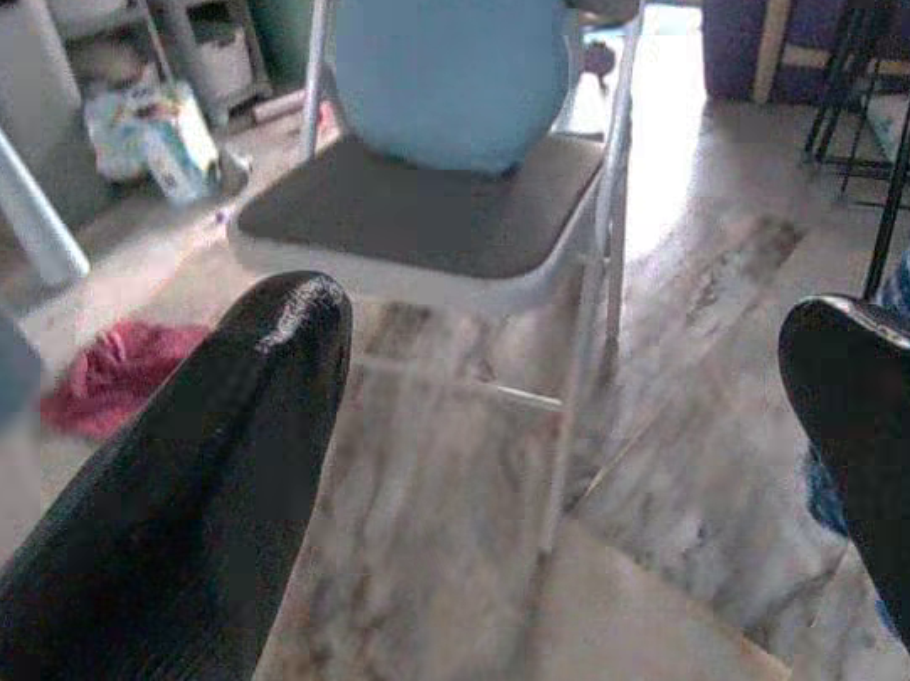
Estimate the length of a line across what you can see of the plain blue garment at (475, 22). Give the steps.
Physical span ≈ 26.7 cm
Edge pixels: (337, 21), (564, 23)
Apparent span = √((564 - 337)² + (23 - 21)²) = 227 px
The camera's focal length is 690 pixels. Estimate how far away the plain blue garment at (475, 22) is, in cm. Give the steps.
Depth = focal length · physical span / apparent span = 690 · 26.7 / 227 = 81.2 cm
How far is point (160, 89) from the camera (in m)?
1.494
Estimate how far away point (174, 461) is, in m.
0.061
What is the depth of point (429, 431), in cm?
99.2
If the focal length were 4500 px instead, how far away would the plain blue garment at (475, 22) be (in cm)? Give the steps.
Depth = focal length · physical span / apparent span = 4500 · 26.7 / 227 = 529.3 cm
